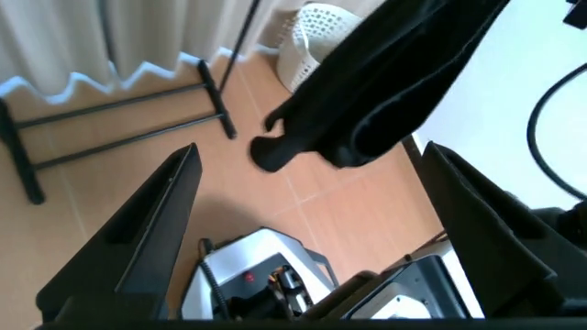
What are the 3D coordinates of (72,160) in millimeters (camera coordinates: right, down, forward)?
(-825, -15, 1131)

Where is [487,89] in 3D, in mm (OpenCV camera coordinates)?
(923, -354, 1398)

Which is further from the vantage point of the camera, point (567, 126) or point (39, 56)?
point (567, 126)

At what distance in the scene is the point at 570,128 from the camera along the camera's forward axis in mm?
1195

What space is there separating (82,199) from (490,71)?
179.2cm

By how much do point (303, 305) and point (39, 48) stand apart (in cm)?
123.1

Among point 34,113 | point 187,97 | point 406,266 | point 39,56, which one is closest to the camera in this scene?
point 406,266

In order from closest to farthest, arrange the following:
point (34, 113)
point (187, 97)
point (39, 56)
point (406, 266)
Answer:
point (406, 266)
point (39, 56)
point (34, 113)
point (187, 97)

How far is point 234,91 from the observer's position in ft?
4.912

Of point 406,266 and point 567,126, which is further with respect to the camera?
point 567,126

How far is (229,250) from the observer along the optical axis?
3.361ft

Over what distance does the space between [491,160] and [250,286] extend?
132.1 centimetres

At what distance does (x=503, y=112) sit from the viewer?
1.382 metres

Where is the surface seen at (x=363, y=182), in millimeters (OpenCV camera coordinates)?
(401, 99, 1656)

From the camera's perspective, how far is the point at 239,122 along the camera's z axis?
4.788 feet

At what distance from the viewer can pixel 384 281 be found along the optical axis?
45.9cm

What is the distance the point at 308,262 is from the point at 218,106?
81.1 centimetres

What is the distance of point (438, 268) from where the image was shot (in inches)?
18.71

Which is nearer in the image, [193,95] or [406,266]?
[406,266]

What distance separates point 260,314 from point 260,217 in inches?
17.65

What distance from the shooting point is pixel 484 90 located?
1406 mm

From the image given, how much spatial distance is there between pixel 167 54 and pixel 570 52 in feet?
5.184

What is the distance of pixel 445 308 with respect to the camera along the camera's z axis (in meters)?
0.471
